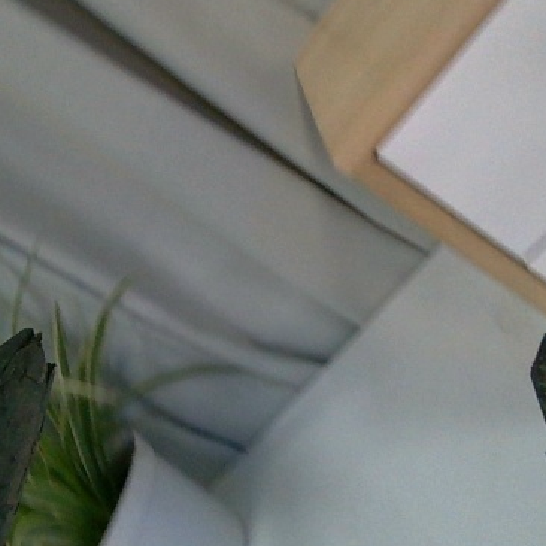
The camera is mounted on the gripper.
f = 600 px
to point at the white pot @ (148, 542) how must the gripper move in left right and up down
Answer in meters. Answer in JSON. Use signs: + is right and down.
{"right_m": -0.070, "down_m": 0.370}
How far ahead along the tool axis is the white pot @ (148, 542) from the TCP? Answer in meters. Answer in JSON.
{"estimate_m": 0.199}
